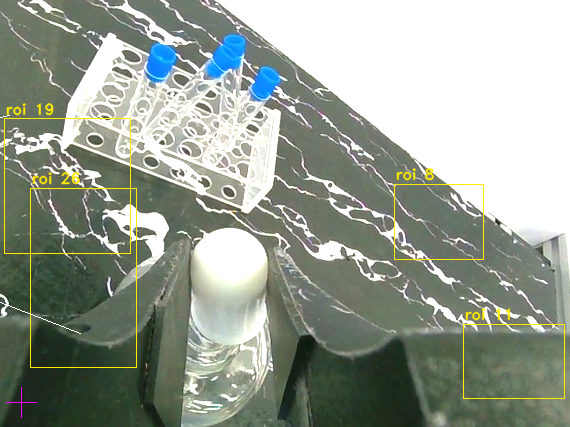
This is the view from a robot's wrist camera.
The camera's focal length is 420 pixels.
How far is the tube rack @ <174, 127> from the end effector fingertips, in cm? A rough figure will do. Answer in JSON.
{"estimate_cm": 15}
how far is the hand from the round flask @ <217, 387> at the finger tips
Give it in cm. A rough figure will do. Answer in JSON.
{"estimate_cm": 6}
